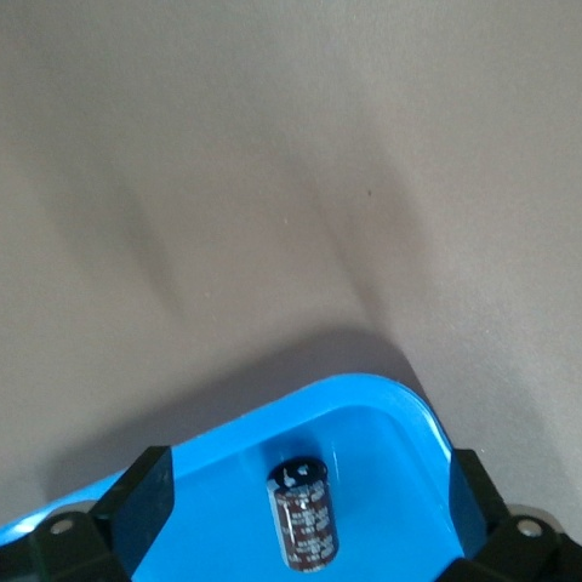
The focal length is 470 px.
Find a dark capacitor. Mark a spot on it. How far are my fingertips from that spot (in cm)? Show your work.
Where the fingertips would meet: pixel (311, 473), depth ≈ 16.4 cm
Dark capacitor: pixel (301, 513), depth ≈ 21.7 cm
Forward = object depth - fingertip depth = 21.7 - 16.4 = 5.3 cm
Right of the fingertips ≈ -0.8 cm
Down from the fingertips ≈ 3.9 cm
Distance = √(forward² + right² + down²) = √(5.3² + (-0.8)² + 3.9²) = 6.6 cm
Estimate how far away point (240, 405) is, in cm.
24.0
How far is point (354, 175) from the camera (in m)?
0.205
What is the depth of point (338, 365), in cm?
23.0
